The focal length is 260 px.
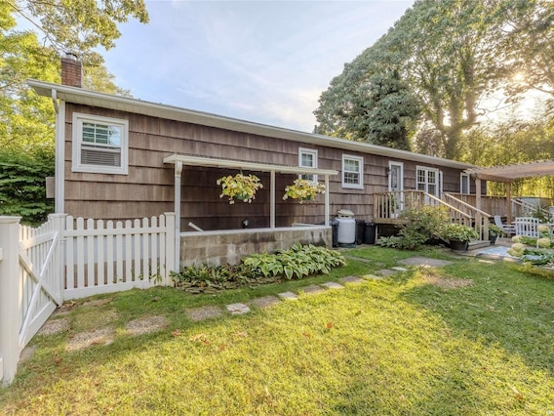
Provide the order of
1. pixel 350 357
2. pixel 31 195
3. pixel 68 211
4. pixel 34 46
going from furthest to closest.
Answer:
1. pixel 34 46
2. pixel 31 195
3. pixel 68 211
4. pixel 350 357

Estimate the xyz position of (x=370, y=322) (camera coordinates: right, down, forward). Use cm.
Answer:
(100, 124, 287)

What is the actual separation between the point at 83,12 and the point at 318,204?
27.7ft

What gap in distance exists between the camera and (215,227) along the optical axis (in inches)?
242

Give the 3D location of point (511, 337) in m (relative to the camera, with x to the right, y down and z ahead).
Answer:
(2.29, 1.26, 2.63)

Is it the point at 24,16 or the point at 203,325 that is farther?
the point at 24,16

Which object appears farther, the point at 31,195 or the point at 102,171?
the point at 31,195

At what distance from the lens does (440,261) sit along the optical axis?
5.90 metres

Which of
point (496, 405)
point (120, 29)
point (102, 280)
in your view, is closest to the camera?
point (496, 405)

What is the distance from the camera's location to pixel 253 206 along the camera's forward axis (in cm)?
677

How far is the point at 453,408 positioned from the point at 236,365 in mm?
1488

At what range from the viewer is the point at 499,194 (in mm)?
17658

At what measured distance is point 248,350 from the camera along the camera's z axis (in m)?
2.30

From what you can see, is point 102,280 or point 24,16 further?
point 24,16

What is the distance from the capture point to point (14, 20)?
31.5ft

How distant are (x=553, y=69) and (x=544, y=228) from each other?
14.7m

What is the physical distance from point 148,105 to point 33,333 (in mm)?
4039

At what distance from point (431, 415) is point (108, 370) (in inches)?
89.6

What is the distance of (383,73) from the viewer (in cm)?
1593

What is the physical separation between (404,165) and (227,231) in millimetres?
8391

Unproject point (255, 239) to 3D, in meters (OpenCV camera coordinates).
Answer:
(-0.45, 0.64, 5.27)

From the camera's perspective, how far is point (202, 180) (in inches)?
233

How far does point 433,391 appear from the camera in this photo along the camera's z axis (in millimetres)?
1857
